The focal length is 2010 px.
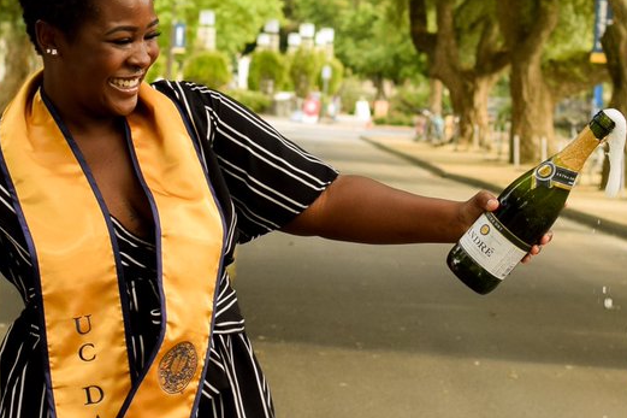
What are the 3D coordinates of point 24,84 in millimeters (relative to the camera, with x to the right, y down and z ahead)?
(-528, -226, 3668)

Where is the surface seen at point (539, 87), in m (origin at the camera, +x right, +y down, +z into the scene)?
(5.24, -2.81, 46.66)

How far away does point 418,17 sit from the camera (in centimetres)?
5707

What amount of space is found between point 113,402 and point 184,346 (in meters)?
0.16

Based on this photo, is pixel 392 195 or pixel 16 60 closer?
pixel 392 195

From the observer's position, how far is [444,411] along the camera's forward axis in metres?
10.1

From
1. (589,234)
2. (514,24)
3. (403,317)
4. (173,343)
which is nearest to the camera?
(173,343)

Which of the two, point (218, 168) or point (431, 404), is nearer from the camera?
point (218, 168)

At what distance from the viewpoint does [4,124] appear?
3.45 m

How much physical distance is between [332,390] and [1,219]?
7.35 meters

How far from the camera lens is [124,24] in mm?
3387

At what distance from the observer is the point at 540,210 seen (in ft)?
12.5

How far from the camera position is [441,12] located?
2242 inches

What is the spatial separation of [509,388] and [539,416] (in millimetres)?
958

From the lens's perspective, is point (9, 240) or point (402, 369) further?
point (402, 369)

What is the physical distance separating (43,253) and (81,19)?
0.41 meters

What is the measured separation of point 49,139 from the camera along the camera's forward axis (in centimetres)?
341

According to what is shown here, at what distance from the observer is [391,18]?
2495 inches

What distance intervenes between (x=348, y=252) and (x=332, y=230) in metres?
16.6

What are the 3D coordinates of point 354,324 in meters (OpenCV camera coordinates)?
(0.28, 0.80, 13.85)

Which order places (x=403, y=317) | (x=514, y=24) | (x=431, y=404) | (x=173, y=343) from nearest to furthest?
(x=173, y=343) → (x=431, y=404) → (x=403, y=317) → (x=514, y=24)

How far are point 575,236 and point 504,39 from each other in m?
23.0

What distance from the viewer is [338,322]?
14.0 meters
